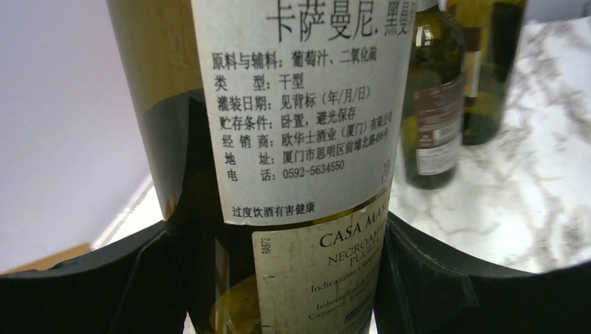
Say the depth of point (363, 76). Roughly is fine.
6cm

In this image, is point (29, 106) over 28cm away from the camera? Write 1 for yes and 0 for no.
1

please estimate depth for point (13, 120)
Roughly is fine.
44cm

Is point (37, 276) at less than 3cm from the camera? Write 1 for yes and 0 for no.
0

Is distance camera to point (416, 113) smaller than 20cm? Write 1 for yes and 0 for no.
0

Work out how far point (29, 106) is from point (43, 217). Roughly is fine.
17cm

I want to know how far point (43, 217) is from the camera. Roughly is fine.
48cm

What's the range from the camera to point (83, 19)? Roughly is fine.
51cm

